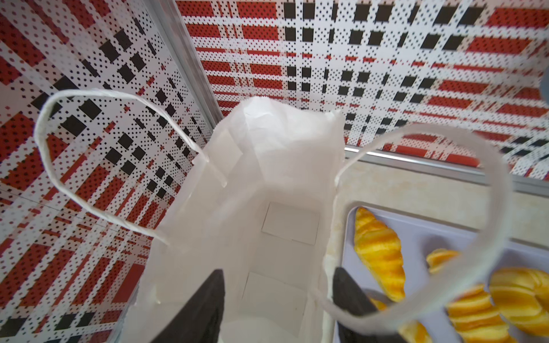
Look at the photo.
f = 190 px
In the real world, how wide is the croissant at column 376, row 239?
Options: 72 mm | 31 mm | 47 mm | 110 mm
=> 72 mm
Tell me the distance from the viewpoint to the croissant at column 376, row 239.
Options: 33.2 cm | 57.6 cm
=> 33.2 cm
